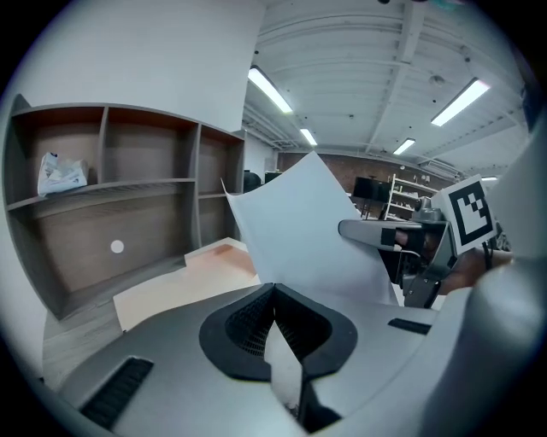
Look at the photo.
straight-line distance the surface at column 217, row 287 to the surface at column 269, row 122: 384.1 centimeters
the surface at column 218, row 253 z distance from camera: 57.0 centimeters
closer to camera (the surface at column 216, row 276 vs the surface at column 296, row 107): the surface at column 216, row 276
